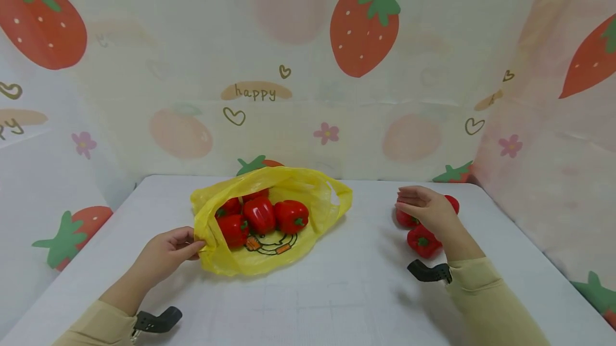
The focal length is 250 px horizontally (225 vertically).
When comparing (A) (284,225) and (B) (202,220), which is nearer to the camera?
(B) (202,220)

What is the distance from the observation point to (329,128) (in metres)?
0.65

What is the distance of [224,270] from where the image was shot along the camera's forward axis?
0.46 metres

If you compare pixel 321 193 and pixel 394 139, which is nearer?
pixel 321 193

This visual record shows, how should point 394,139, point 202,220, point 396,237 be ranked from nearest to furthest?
point 202,220 → point 396,237 → point 394,139

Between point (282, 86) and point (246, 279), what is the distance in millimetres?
457

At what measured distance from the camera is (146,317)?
14.06 inches

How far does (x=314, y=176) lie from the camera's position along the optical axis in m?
0.60

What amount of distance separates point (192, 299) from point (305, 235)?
253 millimetres

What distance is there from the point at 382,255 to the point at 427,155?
0.35 metres

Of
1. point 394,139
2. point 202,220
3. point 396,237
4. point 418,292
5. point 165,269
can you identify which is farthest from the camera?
point 394,139

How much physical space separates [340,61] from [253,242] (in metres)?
0.48

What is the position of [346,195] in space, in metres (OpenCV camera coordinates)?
(0.083, 0.060, 0.590)

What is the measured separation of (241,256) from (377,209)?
1.191 feet

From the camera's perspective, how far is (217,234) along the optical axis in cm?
45.7

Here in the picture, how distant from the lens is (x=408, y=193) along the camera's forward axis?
48.6 centimetres

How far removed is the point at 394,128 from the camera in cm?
64.8

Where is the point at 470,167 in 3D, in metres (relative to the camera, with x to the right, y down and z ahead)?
(0.490, -0.018, 0.758)

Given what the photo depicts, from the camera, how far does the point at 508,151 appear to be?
67.7 centimetres

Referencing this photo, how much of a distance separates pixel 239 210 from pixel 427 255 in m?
0.43

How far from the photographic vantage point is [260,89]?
55.9 centimetres

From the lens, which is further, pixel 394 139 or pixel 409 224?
pixel 394 139

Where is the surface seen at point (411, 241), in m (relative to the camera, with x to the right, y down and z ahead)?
(0.217, 0.164, 0.533)
